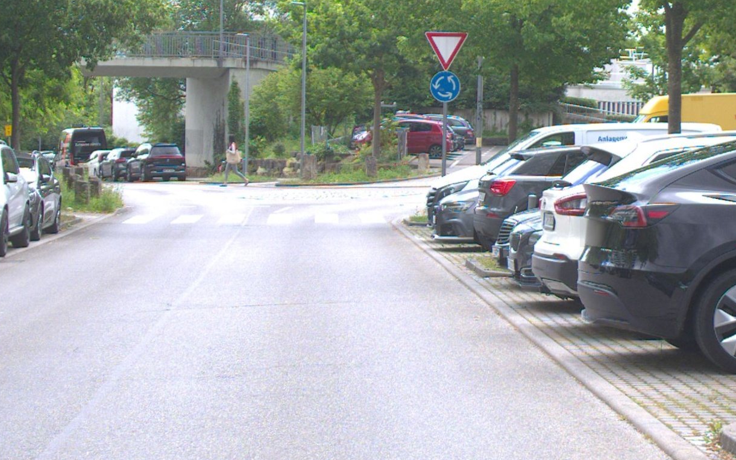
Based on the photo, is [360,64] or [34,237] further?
[360,64]

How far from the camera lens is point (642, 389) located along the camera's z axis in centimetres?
1286

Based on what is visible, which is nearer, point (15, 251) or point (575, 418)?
point (575, 418)

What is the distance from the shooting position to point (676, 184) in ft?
44.2

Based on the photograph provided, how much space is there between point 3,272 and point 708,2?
9.42 meters

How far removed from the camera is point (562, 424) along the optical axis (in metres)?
11.6

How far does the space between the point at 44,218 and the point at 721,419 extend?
71.3 ft

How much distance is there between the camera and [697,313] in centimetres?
1330

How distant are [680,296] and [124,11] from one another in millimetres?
26218

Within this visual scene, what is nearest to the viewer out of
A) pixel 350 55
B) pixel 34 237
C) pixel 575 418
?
pixel 575 418

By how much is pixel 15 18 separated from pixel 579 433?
2875 centimetres

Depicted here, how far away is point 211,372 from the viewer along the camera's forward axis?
14.5m

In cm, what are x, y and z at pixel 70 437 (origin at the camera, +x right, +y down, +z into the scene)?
(-162, 112, 1130)

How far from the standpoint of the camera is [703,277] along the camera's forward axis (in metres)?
13.3

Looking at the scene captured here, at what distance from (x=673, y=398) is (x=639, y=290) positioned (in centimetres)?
118

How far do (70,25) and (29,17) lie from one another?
1.27m

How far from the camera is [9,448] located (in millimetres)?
10885

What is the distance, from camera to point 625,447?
416 inches

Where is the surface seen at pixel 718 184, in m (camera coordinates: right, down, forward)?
(2.27, -0.29, 13.30)

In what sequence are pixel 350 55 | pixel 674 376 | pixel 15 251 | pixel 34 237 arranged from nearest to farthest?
1. pixel 674 376
2. pixel 15 251
3. pixel 34 237
4. pixel 350 55

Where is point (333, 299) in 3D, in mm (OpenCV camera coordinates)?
(-351, 700, 20829)

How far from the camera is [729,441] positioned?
1029cm
